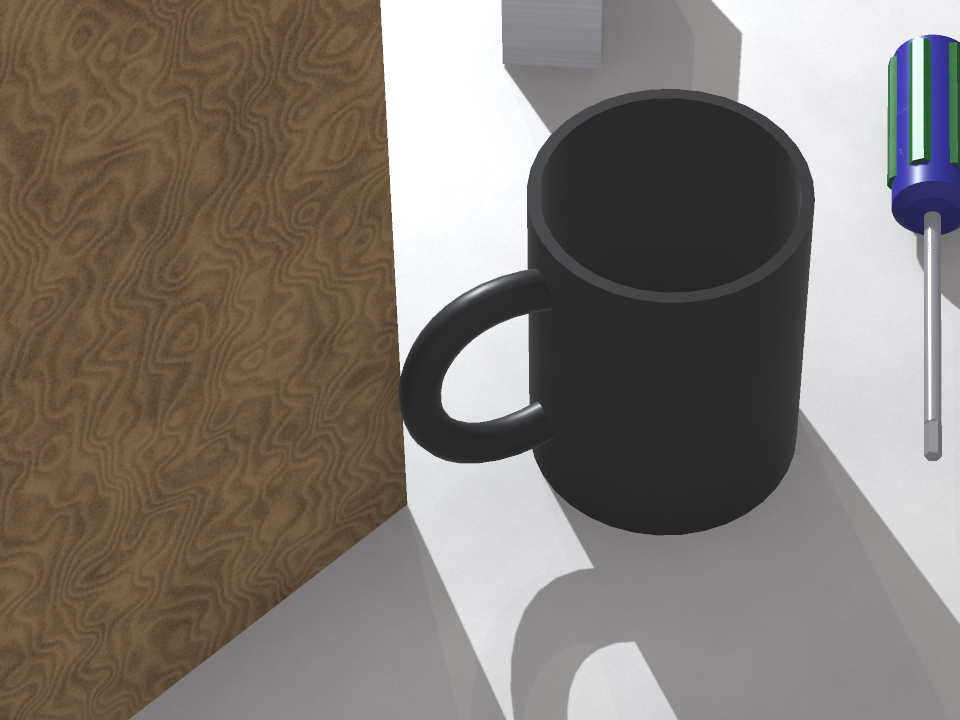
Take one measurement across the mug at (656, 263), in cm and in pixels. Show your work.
Physical span ≈ 10.7 cm
Edge pixels: (563, 498), (723, 97)
Span in the image = √((723 − 563)² + (498 − 97)²) = 432 px
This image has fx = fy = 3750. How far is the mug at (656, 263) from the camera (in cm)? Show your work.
Depth = focal length × physical span / span in the image = 3750 × 10.7 / 432 = 92.9 cm
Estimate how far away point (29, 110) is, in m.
0.716
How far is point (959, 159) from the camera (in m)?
0.955
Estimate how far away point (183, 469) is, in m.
0.830
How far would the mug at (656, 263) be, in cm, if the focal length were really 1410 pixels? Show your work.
Depth = focal length × physical span / span in the image = 1410 × 10.7 / 432 = 34.9 cm
